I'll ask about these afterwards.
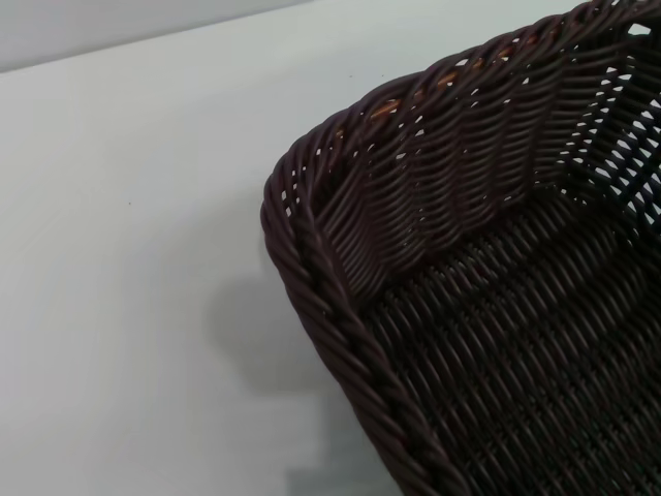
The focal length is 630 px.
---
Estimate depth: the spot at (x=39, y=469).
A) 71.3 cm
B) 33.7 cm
B)

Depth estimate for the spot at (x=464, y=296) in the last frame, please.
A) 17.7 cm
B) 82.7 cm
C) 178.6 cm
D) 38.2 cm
D)

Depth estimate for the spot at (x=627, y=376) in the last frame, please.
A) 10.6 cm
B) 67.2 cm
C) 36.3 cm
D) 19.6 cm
C)

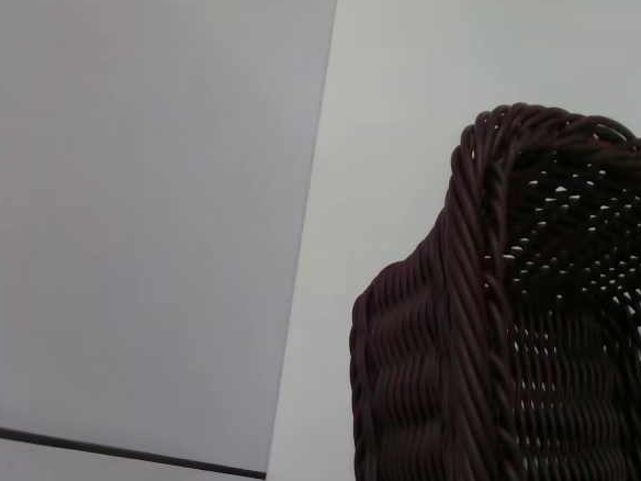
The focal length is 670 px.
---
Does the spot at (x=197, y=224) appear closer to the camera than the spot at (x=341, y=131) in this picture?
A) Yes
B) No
A)

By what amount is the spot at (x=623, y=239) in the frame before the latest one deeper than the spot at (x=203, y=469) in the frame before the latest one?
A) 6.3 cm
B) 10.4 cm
A)

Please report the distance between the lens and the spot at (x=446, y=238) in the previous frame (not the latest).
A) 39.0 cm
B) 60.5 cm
A)

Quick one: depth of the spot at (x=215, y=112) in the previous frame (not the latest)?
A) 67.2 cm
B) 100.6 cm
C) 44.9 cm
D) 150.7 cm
C)

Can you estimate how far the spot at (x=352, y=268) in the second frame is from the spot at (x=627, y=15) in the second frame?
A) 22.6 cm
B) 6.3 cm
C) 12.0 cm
A)

